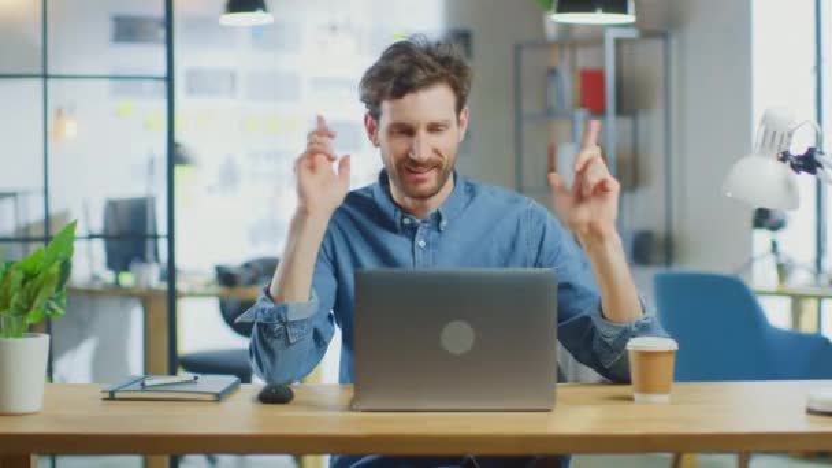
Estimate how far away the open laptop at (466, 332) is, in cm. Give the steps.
Opposite edges: (354, 339), (557, 341)
Actual size across the view ~ 33.0 cm
Size in the image = sqrt((557 - 354)**2 + (341 - 339)**2) = 203 px
Focal length ~ 1310 px
Distance = focal length * actual size / size in the image = 1310 * 33.0 / 203 = 213.0 cm
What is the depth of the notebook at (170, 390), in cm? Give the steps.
Opposite edges: (107, 388), (238, 387)
Actual size across the view ~ 23.0 cm
Size in the image = sqrt((238 - 107)**2 + (388 - 387)**2) = 131 px
Distance = focal length * actual size / size in the image = 1310 * 23.0 / 131 = 230.0 cm
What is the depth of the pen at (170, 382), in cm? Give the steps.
Opposite edges: (142, 383), (198, 377)
Actual size across the view ~ 10.4 cm
Size in the image = sqrt((198 - 142)**2 + (383 - 377)**2) = 56 px
Distance = focal length * actual size / size in the image = 1310 * 10.4 / 56 = 243.3 cm
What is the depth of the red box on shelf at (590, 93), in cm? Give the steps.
Opposite edges: (591, 68), (592, 113)
Actual size across the view ~ 27.3 cm
Size in the image = sqrt((592 - 591)**2 + (113 - 68)**2) = 45 px
Distance = focal length * actual size / size in the image = 1310 * 27.3 / 45 = 794.7 cm
